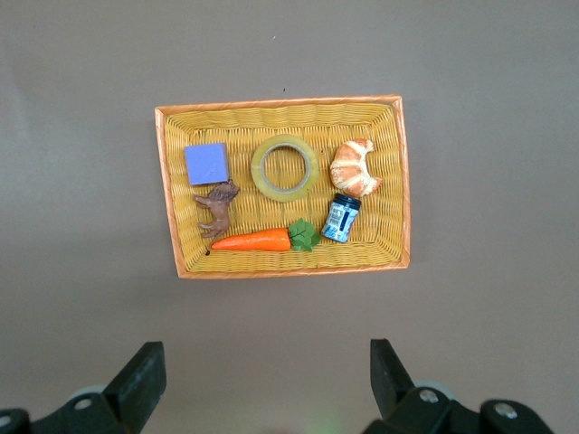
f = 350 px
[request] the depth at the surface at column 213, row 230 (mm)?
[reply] 616
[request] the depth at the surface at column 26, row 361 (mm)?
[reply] 669
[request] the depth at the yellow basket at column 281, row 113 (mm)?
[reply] 565
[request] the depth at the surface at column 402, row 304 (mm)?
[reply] 663
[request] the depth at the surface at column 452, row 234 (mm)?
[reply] 646
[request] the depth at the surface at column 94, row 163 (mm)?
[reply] 621
